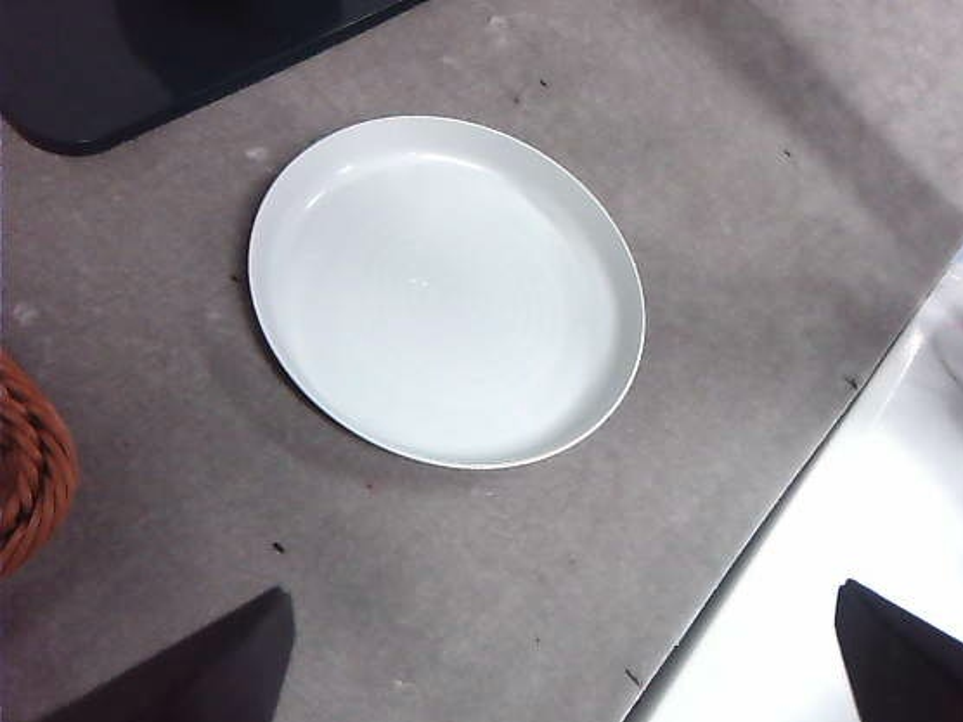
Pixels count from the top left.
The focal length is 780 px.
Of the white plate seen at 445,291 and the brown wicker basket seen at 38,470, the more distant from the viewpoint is the white plate.
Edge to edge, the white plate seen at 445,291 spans 7 inches.
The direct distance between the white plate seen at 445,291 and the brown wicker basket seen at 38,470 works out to 8 inches.
